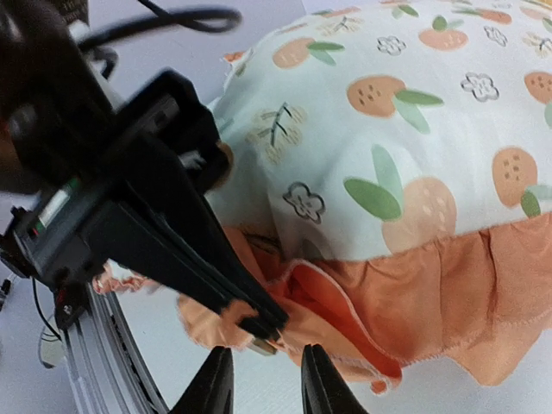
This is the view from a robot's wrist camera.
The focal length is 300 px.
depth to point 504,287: 12.1cm
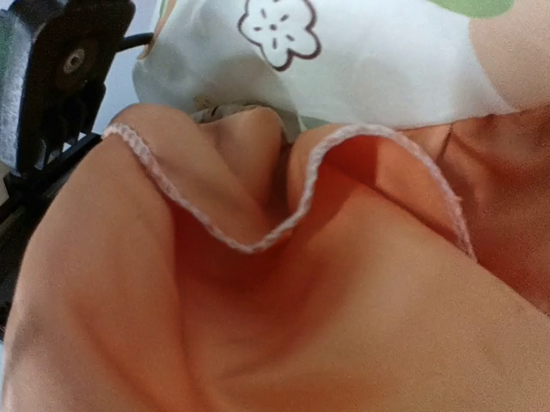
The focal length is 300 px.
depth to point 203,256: 8.6cm
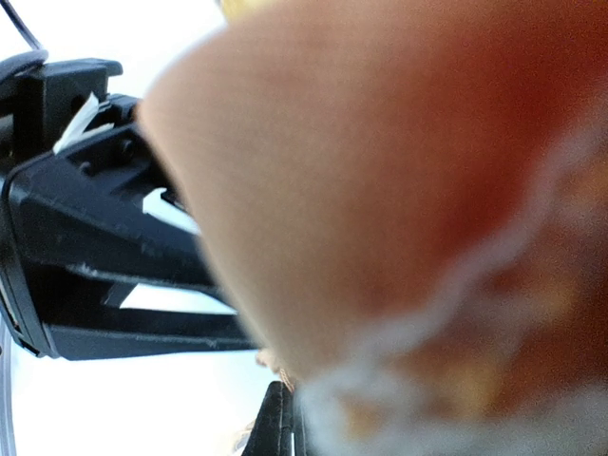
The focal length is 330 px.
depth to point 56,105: 8.0cm
